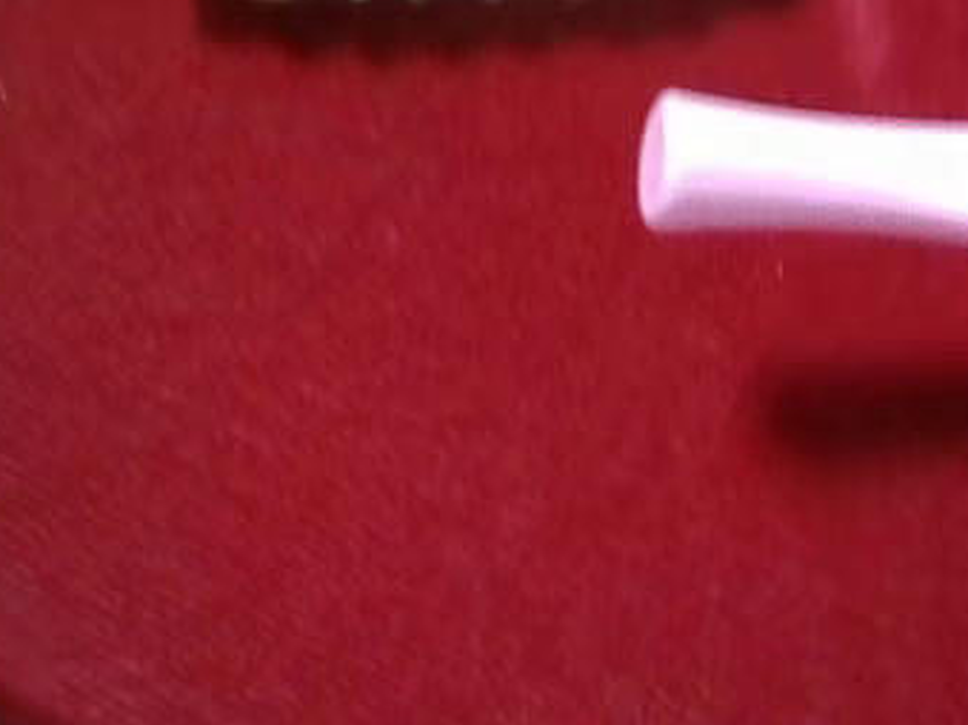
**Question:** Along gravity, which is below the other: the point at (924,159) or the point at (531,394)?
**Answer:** The point at (531,394)

